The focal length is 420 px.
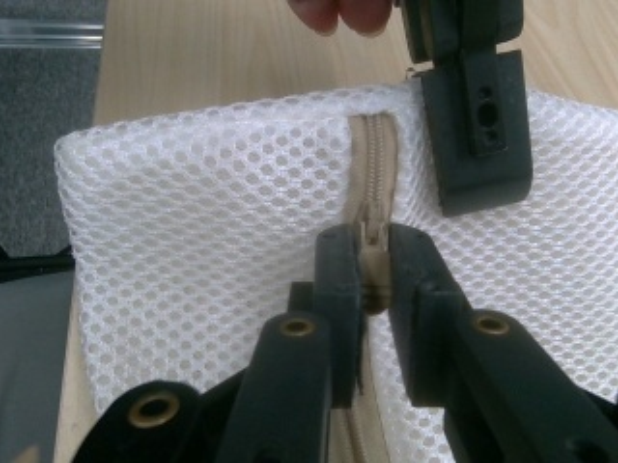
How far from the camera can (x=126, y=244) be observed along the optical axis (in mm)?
131

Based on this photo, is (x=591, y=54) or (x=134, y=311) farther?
(x=591, y=54)

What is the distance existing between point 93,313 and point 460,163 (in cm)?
11.9

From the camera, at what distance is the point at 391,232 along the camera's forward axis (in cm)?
9.7

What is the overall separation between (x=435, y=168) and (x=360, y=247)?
0.049 meters

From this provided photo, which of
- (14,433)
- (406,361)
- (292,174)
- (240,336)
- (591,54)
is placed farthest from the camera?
(591,54)

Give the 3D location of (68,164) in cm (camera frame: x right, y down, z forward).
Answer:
(-7.0, -1.9, 12.6)

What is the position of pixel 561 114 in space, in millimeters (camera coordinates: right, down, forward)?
(85, -39, 136)

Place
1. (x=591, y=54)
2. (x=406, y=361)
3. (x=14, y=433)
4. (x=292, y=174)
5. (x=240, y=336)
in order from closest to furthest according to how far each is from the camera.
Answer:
(x=406, y=361)
(x=292, y=174)
(x=240, y=336)
(x=14, y=433)
(x=591, y=54)

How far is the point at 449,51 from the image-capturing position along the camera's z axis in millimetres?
114

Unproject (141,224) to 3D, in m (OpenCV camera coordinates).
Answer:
(-0.050, -0.002, 0.129)

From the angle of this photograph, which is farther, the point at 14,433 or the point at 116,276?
the point at 14,433

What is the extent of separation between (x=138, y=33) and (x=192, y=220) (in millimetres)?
113

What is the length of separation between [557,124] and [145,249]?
0.140 metres

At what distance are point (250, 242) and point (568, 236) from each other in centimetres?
11.0

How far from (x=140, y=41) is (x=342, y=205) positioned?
140 mm

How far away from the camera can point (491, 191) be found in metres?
0.125

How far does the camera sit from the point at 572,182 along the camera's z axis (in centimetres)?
14.0

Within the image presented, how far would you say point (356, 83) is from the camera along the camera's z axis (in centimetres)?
18.9

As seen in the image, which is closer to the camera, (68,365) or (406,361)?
(406,361)

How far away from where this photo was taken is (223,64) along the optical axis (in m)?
0.187

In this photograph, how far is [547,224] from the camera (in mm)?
141

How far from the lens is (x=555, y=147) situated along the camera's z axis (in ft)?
0.450
